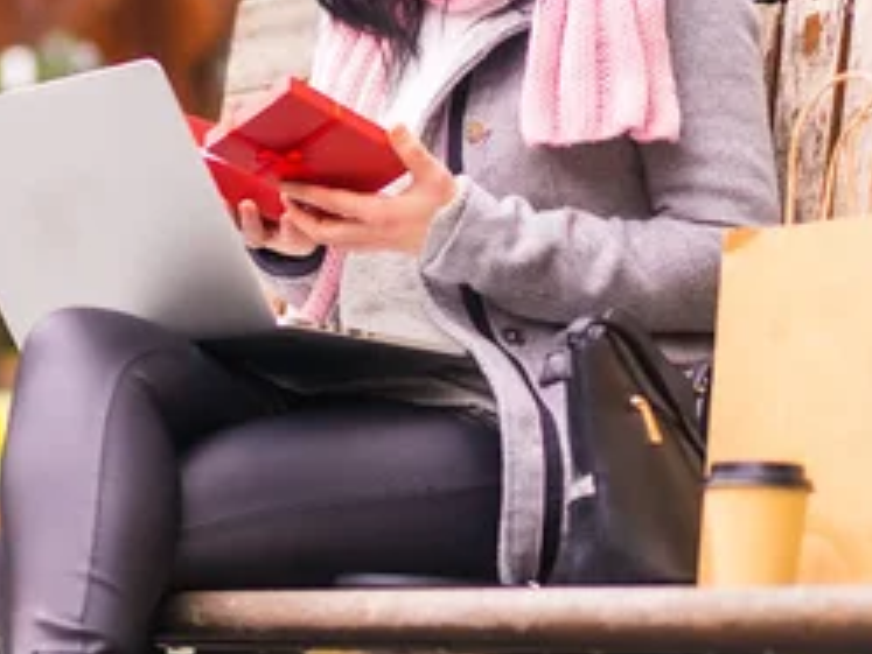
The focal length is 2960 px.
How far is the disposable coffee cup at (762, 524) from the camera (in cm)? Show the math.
Edges: (755, 459), (755, 588)
Actual span: about 10.6 cm
Apparent span = 588 - 459 = 129 px
Distance from the camera = focal length * actual span / apparent span = 2960 * 10.6 / 129 = 243.2 cm
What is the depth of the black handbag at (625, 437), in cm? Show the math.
Edges: (626, 324), (620, 587)
Actual span: about 23.9 cm
Apparent span = sqrt((626 - 620)^2 + (587 - 324)^2) = 263 px
Distance from the camera = focal length * actual span / apparent span = 2960 * 23.9 / 263 = 269.0 cm
